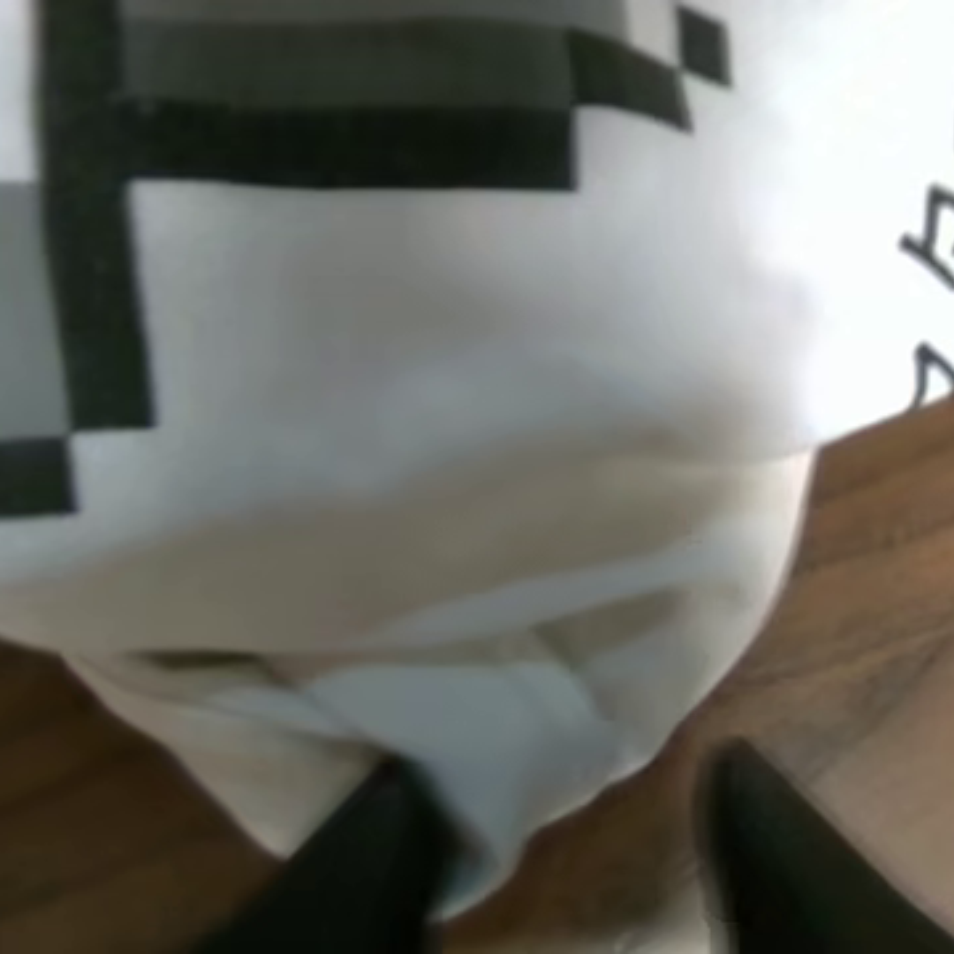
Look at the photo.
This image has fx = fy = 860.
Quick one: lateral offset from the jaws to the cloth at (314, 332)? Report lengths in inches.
left 0.7 in
